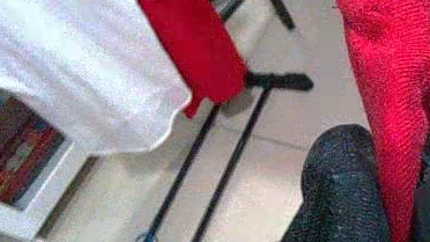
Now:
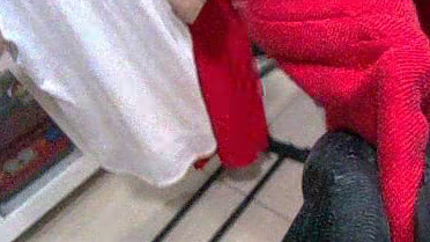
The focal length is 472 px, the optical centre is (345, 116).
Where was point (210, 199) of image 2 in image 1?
[211, 144]
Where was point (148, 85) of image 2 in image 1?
[109, 47]
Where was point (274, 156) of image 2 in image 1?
[259, 90]
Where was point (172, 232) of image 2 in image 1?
[183, 183]
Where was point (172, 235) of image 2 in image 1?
[184, 186]
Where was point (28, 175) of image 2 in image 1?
[31, 168]
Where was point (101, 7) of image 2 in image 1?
out of view
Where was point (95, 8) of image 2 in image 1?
out of view
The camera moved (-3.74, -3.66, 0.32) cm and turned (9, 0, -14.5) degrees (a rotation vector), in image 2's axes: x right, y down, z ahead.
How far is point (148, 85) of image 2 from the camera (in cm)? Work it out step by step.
In image 1: (109, 47)
Lens distortion: small
Without the rotation = (109, 47) rotated by (-9, 0, 14.5) degrees = (129, 65)
Disparity in y = 65 - 85 = -20 px
Pixels from centre = 65 - 116 = -51 px
Depth = (focal length × move down - pixels from centre × move ahead) / disparity = (472 × (-3.66) - (-51) × 0.32) / (-20) = (-1727.52 - (-16.32)) / (-20) = -1711.2 / (-20) = 85.6 cm
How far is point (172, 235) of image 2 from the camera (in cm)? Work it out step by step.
In image 1: (184, 186)
Lens distortion: small
Without the rotation = (184, 186) rotated by (-9, 0, 14.5) degrees = (157, 219)
Disparity in y = 219 - 235 = -16 px
Pixels from centre = 219 - 116 = 103 px
Depth = (focal length × move down - pixels from centre × move ahead) / disparity = (472 × (-3.66) - 103 × 0.32) / (-16) = (-1727.52 - 32.96) / (-16) = -1760.48 / (-16) = 110.0 cm
